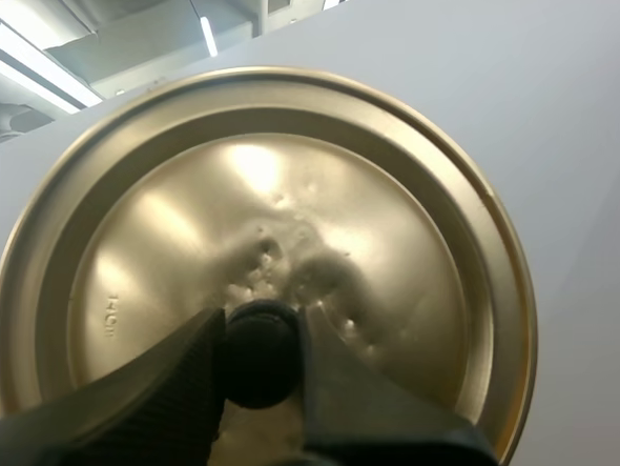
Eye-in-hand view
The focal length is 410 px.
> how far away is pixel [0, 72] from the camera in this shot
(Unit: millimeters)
around 2284 millimeters
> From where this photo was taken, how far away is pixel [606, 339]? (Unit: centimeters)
around 52.9 centimeters
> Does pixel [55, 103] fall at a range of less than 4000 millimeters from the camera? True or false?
true
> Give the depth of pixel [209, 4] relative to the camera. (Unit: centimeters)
around 284.8 centimeters
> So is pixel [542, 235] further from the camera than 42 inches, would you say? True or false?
false
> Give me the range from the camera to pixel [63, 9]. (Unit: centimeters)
around 236.0 centimeters
